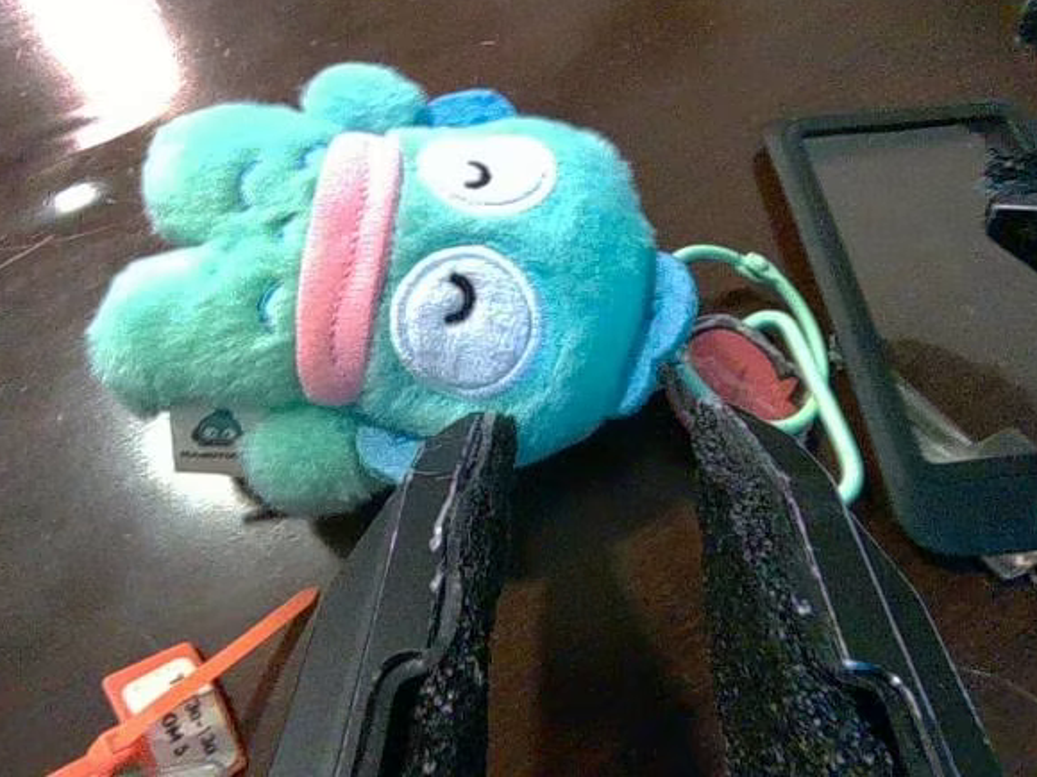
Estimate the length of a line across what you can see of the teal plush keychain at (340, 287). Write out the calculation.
Physical size ~ 9.1 cm
Edges: (86, 353), (642, 211)
Size in the image = sqrt((642 - 86)**2 + (353 - 211)**2) = 574 px
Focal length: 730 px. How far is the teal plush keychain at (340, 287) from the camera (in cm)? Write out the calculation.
Distance = focal length * physical size / size in the image = 730 * 9.1 / 574 = 11.6 cm
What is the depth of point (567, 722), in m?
0.120
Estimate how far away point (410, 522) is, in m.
0.079
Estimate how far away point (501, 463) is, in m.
0.101
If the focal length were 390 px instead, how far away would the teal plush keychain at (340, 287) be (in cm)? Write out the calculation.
Distance = focal length * physical size / size in the image = 390 * 9.1 / 574 = 6.2 cm
